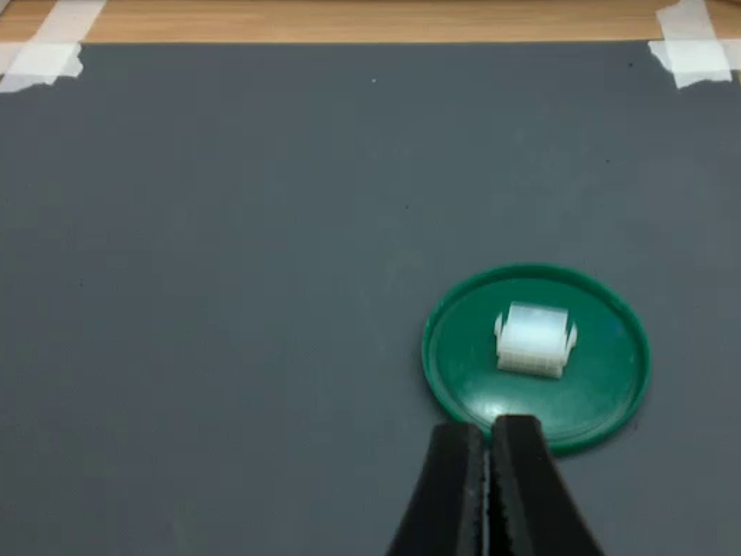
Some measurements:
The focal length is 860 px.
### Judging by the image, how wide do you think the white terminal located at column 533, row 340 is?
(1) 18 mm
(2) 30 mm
(2)

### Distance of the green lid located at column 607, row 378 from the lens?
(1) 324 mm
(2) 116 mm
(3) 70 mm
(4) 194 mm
(1)

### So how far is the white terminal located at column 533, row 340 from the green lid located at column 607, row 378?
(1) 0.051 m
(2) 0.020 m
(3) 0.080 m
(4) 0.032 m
(4)

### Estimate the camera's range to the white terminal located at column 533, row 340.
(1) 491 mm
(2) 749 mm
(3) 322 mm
(3)

